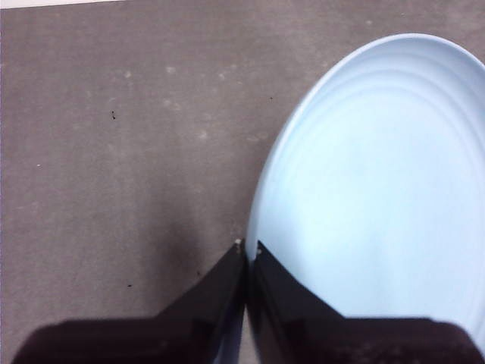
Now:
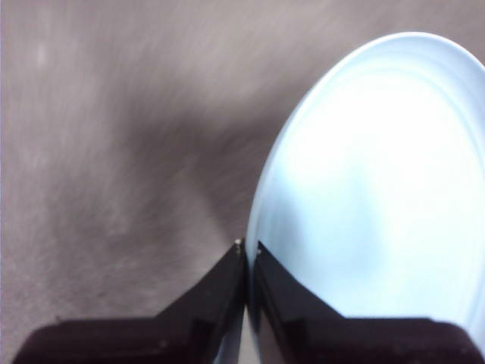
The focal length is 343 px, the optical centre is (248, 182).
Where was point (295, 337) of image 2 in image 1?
on the gripper
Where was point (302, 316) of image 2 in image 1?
on the gripper
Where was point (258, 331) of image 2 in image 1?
on the gripper
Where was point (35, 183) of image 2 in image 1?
[192, 199]
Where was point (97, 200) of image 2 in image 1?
[225, 214]
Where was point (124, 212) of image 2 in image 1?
[240, 223]
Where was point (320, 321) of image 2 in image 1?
on the gripper
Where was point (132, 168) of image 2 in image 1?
[246, 199]
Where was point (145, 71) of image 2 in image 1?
[258, 148]
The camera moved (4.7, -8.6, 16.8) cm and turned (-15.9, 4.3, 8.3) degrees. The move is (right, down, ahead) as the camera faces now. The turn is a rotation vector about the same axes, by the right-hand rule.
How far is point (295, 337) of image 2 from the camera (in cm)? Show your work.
In image 1: it moves with the camera, so can't triangulate
Estimated depth ≈ 6.3 cm
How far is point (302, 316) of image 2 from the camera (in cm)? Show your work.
In image 1: it moves with the camera, so can't triangulate
Estimated depth ≈ 7.8 cm
